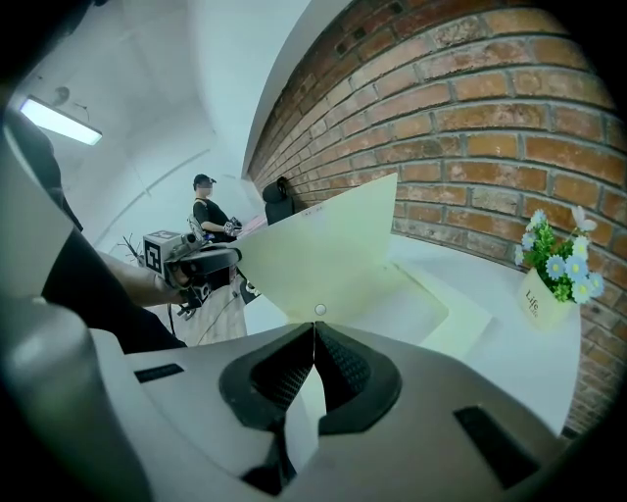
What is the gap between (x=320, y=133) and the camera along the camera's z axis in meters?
0.514

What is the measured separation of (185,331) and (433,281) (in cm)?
330.2

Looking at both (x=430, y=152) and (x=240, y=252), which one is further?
(x=430, y=152)

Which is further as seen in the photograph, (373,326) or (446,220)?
(446,220)

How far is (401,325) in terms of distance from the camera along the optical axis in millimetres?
267

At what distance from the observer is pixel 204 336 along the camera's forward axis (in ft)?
5.456

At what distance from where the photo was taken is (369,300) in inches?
13.80

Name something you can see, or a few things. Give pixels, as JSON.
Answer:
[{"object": "person", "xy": [208, 218]}, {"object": "small round stud", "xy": [319, 310]}]

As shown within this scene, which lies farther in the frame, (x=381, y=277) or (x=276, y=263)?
(x=381, y=277)

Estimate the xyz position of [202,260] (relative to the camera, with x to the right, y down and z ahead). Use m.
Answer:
(-0.178, 0.014, 0.202)

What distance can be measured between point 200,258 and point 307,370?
22.0 cm

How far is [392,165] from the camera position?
14.70 inches

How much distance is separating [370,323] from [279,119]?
100.1 centimetres

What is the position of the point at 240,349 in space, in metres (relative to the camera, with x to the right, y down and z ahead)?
(-0.035, 0.047, 0.059)

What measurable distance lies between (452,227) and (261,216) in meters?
2.079

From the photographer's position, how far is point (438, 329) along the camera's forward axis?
8.62 inches

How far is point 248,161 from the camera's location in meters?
1.351

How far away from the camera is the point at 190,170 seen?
175.7 centimetres
